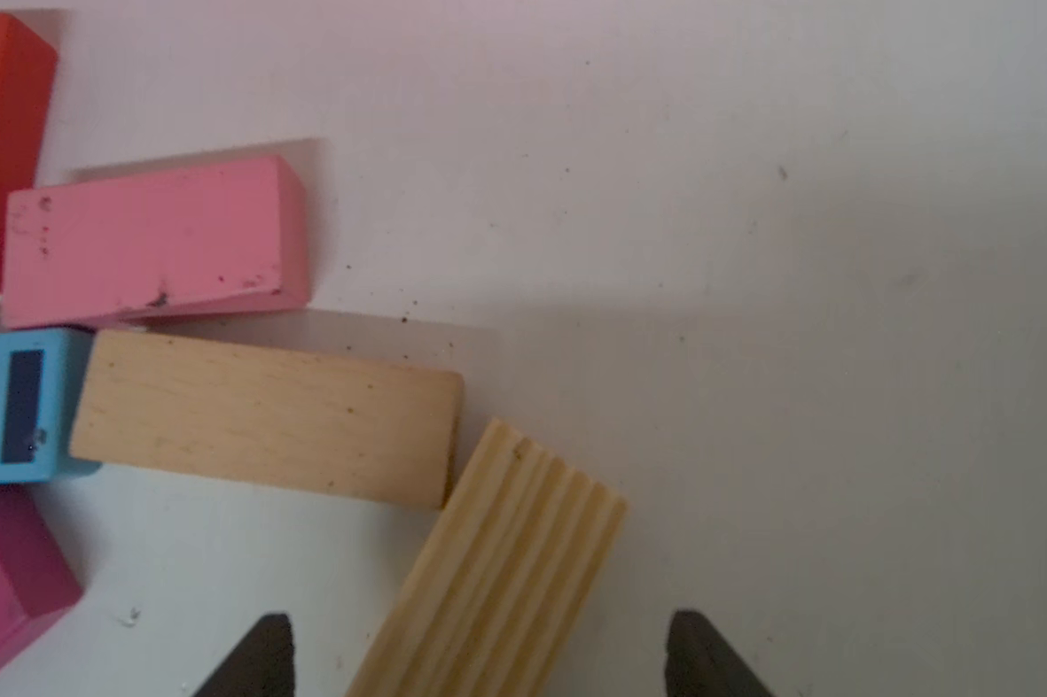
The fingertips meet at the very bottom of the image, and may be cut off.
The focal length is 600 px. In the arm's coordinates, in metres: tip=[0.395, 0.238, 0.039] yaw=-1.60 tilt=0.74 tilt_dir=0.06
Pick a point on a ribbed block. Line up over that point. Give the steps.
Ribbed block: pixel (516, 528)
Going straight down, the gripper lands at: (478, 636)
Error right in the picture ~ 0.008 m
Error up in the picture ~ 0.017 m
Picture right, in the arm's axes = (cos(yaw), sin(yaw)) = (cos(-1.60), sin(-1.60)) = (-0.029, -1.000)
Picture up, in the arm's axes = (-sin(yaw), cos(yaw)) = (1.000, -0.029)
Move = error right * picture right + error up * picture up = 0.008 * (-0.029, -1.000) + 0.017 * (1.000, -0.029) = (0.017, -0.008) m
Target = tip + move = (0.395, 0.238) + (0.017, -0.008) = (0.412, 0.230) m
Distance to move = sqrt(0.017**2 + (-0.008)**2) = 0.019 m
Lined up already (within 0.02 m)? 0.019 < 0.02, so yes
